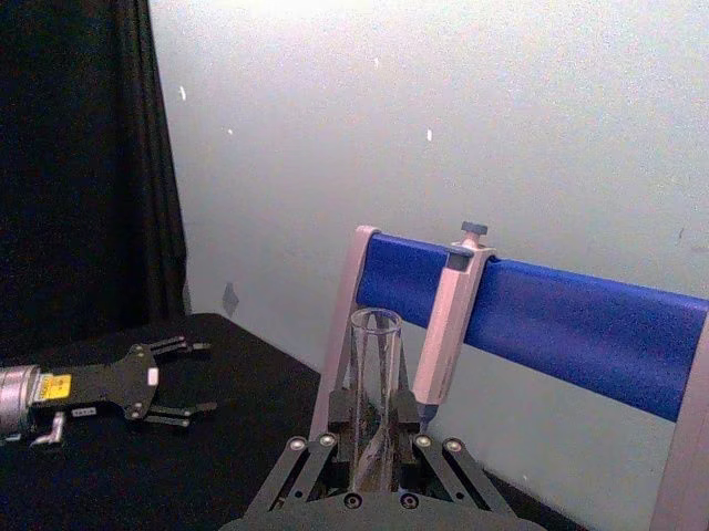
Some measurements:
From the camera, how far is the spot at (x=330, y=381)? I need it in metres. Its depth is about 0.424 metres.
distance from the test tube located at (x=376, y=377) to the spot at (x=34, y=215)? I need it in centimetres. 94.5 centimetres
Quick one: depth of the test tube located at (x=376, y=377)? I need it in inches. The depth is 5.5 inches.
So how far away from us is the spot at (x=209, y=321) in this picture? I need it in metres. It's about 0.901 metres away.
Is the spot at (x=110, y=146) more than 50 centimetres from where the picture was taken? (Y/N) Y.
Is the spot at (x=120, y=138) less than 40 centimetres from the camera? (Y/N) N.
